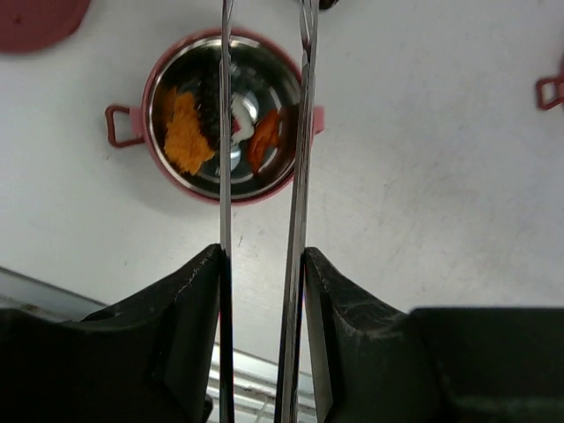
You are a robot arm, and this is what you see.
[request] I want to know the distance between the gripper fingertips and the red disc lid. In centimetres, please.
[reply] 30.1
